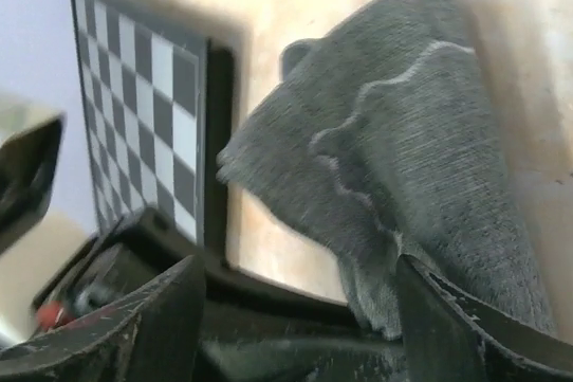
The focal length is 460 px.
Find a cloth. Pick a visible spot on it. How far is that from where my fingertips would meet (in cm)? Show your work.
Where the fingertips would meet: at (301, 265), depth ~ 14.9 cm
Cloth: at (364, 153), depth ~ 14.6 cm
Ahead = object depth - fingertip depth = 14.6 - 14.9 = -0.3 cm
Right of the fingertips ~ 2.0 cm
Down from the fingertips ~ -3.6 cm
Total distance = sqrt(ahead**2 + right**2 + down**2) = sqrt((-0.3)**2 + 2.0**2 + (-3.6)**2) = 4.1 cm
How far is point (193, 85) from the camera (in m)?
0.27
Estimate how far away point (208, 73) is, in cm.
25.1
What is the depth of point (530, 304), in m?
0.13
